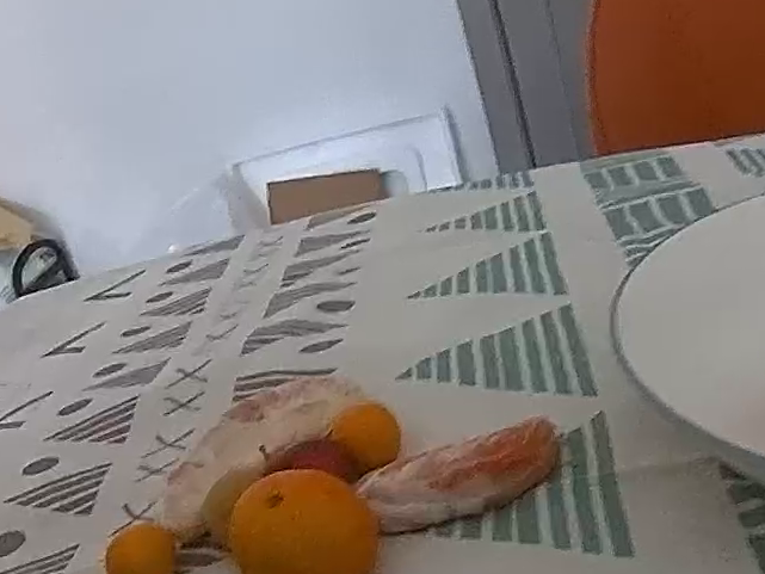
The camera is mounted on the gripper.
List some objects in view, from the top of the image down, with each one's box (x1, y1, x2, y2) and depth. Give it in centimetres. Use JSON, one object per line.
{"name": "brown cardboard box", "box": [267, 169, 387, 224], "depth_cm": 178.9}
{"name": "orange fruit", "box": [329, 402, 401, 473], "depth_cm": 29.8}
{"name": "red fruit", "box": [266, 438, 362, 483], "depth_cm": 28.8}
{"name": "small brown fruit", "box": [202, 458, 264, 548], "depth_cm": 28.5}

